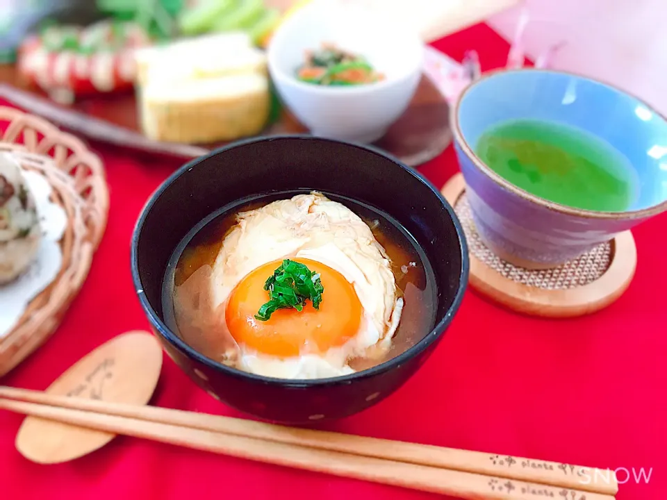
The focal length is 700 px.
The soft-boiled egg is it farther from camera than the round wooden coaster @ (549,283)?
(A) Yes
(B) No
B
The point at (567,95) is it farther from camera than the green vegetable @ (290,289)?
(A) Yes
(B) No
A
What's the distance between the green vegetable @ (290,289) and the round wooden coaster @ (549,283)?
(A) 2.8 cm
(B) 5.7 cm
(C) 11.8 cm
(D) 1.3 cm
C
